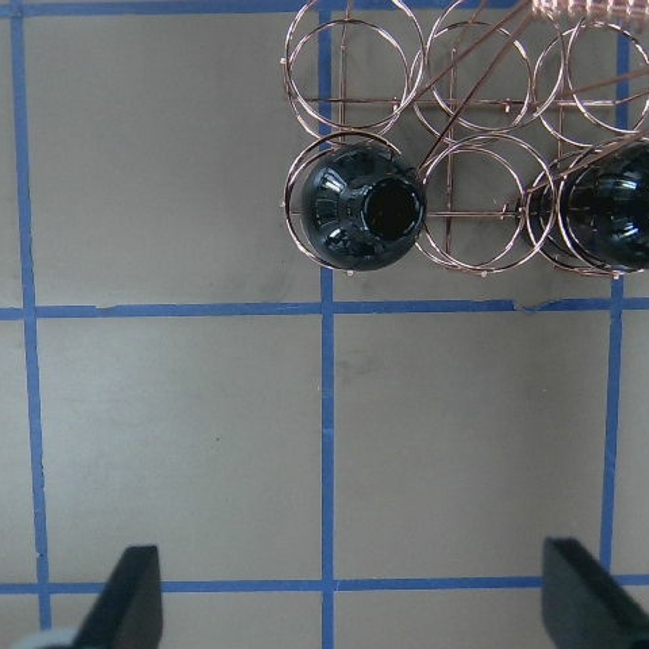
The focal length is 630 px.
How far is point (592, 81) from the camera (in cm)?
48.9
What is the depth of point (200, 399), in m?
0.515
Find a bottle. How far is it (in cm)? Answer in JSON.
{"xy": [361, 199], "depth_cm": 25.3}
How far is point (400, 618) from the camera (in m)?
0.535
